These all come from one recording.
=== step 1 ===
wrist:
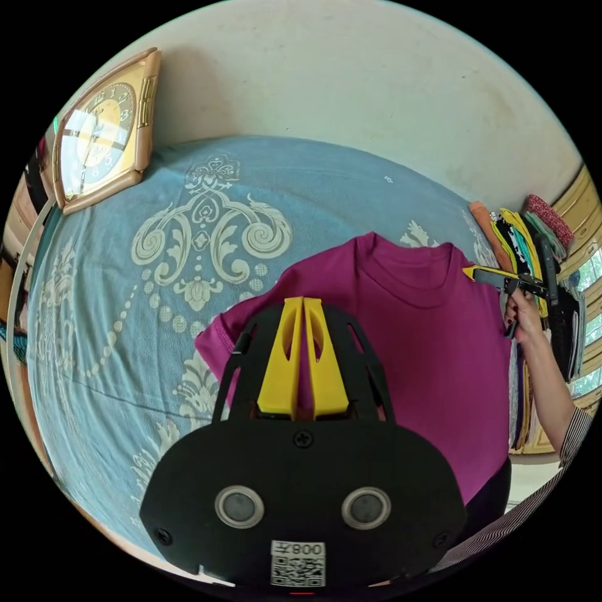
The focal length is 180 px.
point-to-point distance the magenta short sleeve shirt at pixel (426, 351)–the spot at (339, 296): 19.1 cm
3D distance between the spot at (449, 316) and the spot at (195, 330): 45.3 cm
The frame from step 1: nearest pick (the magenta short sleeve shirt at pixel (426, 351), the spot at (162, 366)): the spot at (162, 366)
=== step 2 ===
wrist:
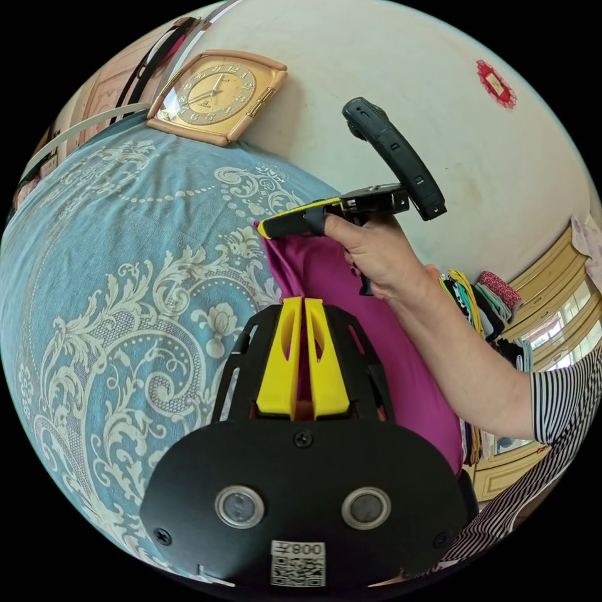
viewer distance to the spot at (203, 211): 26.9 cm
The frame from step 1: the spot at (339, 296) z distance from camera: 24.9 cm
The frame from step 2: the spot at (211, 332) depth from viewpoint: 19.1 cm
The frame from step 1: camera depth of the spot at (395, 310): 26.9 cm
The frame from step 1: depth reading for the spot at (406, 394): 23.2 cm
